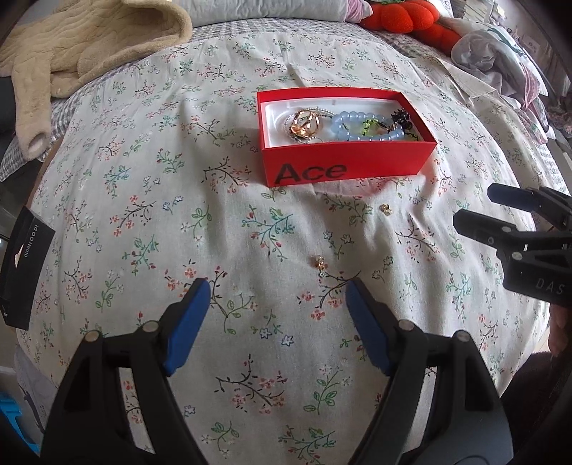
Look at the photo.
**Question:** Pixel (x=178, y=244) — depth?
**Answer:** 19.4cm

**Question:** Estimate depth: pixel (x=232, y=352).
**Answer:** 15.1cm

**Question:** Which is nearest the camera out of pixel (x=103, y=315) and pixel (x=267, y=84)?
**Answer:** pixel (x=103, y=315)

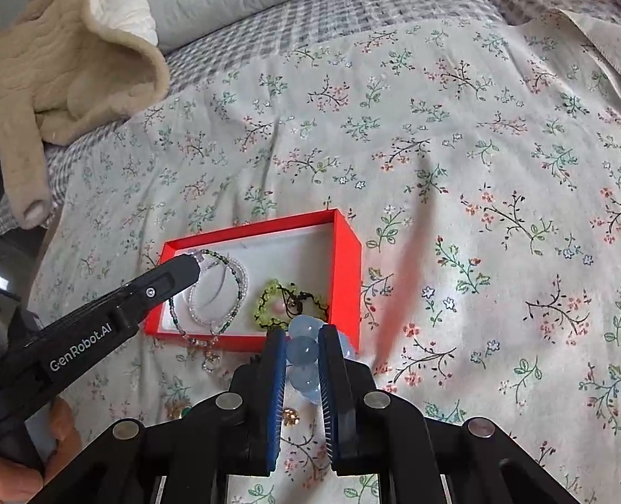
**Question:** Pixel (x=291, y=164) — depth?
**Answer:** 36.7cm

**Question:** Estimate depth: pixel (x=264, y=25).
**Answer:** 54.4cm

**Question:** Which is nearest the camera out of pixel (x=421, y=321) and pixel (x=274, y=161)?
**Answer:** pixel (x=421, y=321)

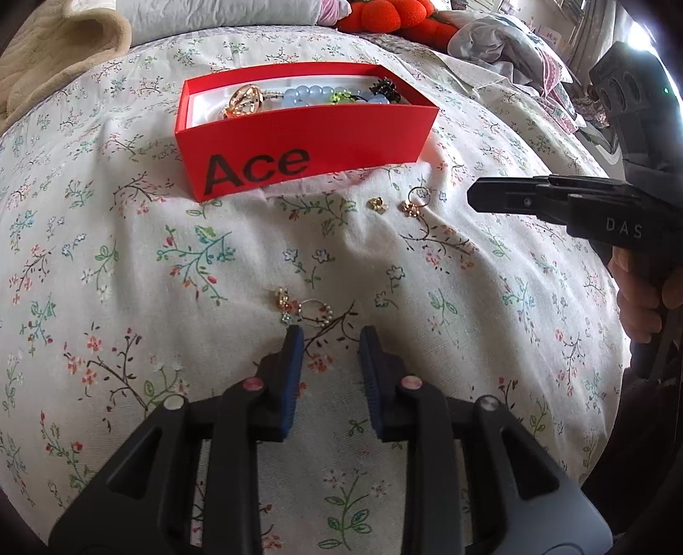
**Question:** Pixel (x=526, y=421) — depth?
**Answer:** 9.7cm

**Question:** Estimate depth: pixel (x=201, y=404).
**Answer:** 6.6cm

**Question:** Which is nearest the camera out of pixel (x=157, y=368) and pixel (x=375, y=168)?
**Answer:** pixel (x=157, y=368)

